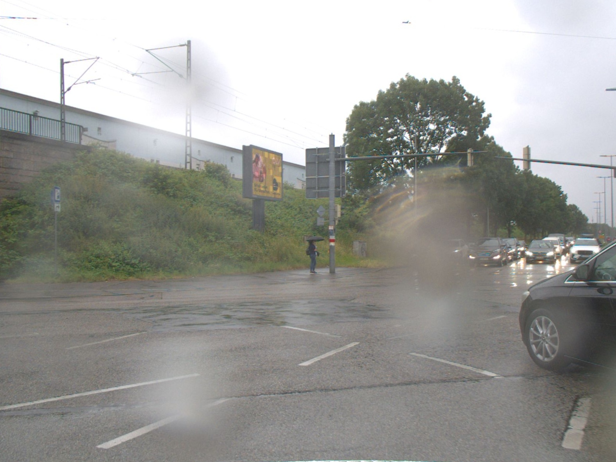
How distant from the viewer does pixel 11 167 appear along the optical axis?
29.8m

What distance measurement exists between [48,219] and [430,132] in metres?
27.6

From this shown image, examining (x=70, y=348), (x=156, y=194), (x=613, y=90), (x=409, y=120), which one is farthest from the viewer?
(x=409, y=120)

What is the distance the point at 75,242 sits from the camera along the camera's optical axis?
27135mm

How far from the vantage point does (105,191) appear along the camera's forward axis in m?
29.7

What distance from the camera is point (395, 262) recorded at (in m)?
39.6

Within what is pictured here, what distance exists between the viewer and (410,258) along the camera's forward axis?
146 feet

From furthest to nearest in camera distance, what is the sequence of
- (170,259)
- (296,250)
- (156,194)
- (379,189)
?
(379,189), (296,250), (156,194), (170,259)

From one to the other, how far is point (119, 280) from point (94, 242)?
317 cm

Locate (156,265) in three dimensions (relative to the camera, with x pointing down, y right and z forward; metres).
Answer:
(1.39, -6.49, 27.25)

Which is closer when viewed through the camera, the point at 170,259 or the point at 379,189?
the point at 170,259

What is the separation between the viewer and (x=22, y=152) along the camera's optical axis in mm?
30303

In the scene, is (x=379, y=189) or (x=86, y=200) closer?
(x=86, y=200)

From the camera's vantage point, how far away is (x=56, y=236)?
27218 millimetres

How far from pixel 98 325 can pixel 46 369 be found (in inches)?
147

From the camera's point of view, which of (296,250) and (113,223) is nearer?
(113,223)

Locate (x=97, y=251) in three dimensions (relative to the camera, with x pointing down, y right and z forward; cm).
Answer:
(82, -880, 2680)

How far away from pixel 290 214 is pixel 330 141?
1572 cm

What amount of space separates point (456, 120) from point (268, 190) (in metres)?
19.6

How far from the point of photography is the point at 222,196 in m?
39.4

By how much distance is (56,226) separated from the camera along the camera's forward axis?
2722cm

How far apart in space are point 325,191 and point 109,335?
72.9 feet

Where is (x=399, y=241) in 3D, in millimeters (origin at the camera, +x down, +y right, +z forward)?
(888, 7757, 53564)
